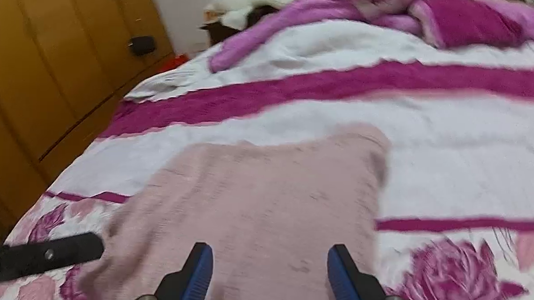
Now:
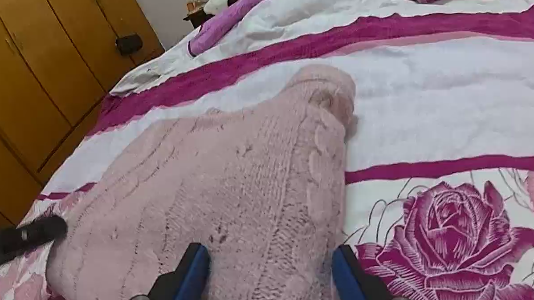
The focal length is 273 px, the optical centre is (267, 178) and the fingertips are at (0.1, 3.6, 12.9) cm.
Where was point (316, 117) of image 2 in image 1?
[349, 167]
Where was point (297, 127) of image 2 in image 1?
[330, 175]
